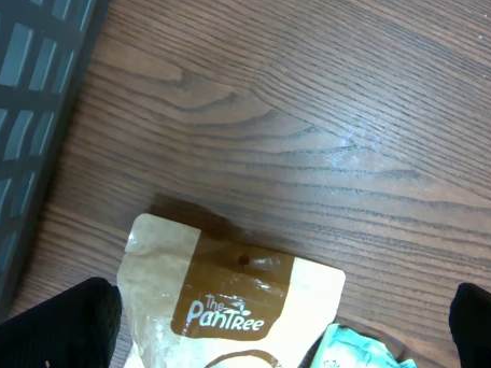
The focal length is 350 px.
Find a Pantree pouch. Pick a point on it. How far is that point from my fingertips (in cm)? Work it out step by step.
Where the fingertips would meet: at (278, 298), depth ≈ 9.5 cm
Pantree pouch: at (230, 302), depth ≈ 22.8 cm
Ahead = object depth − fingertip depth = 22.8 − 9.5 = 13.3 cm
Right of the fingertips ≈ -3.2 cm
Down from the fingertips ≈ 5.0 cm
Total distance = √(ahead² + right² + down²) = √(13.3² + (-3.2)² + 5.0²) = 14.6 cm
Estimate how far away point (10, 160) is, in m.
0.169
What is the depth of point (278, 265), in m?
0.244
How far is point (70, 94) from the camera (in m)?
0.210
